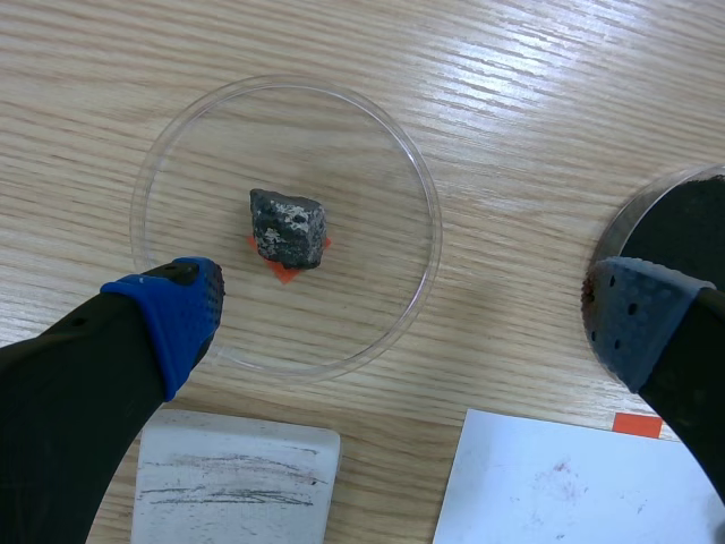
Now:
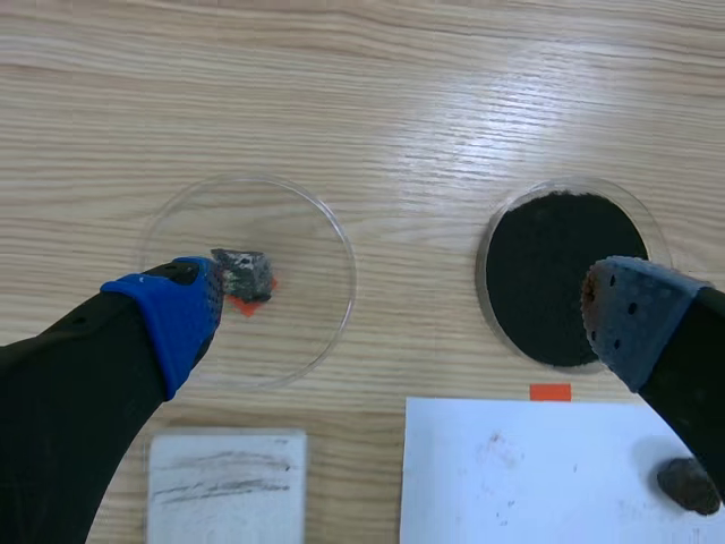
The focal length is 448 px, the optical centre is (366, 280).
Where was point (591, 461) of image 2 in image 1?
[661, 505]
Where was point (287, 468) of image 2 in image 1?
[313, 482]
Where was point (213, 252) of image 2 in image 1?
[251, 193]
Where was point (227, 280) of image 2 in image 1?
[267, 241]
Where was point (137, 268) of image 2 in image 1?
[142, 195]
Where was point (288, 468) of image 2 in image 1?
[314, 482]
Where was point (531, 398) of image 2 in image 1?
[614, 428]
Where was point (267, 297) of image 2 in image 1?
[317, 264]
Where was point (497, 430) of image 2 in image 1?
[565, 458]
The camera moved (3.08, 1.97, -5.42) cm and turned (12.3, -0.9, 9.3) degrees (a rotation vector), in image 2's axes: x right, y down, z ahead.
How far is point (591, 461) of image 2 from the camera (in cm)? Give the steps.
Match in image 1: (661, 505)
Lens distortion: small
With the camera's turn undone = (661, 505) rotated by (-12.3, 0.9, -9.3) degrees = (758, 583)
Shift in x = 758 − 591 = 167 px
Pixels from centre = 758 − 366 = 392 px
Depth = (focal length × move right − pixels from centre × move ahead) / shift = (448 × 3.08 − 392 × (-5.42)) / 167 = (1379.84 − (-2124.64)) / 167 = 3504.48 / 167 = 21.0 cm
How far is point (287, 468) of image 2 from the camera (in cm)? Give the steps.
Match in image 1: (313, 482)
Lens distortion: small
With the camera's turn undone = (313, 482) rotated by (-12.3, 0.9, -9.3) degrees = (360, 618)
Shift in y = 618 − 468 = 150 px
Pixels from centre = 618 − 280 = 338 px
Depth = (focal length × move down − pixels from centre × move ahead) / shift = (448 × 1.97 − 338 × (-5.42)) / 150 = (882.56 − (-1831.96)) / 150 = 2714.52 / 150 = 18.1 cm
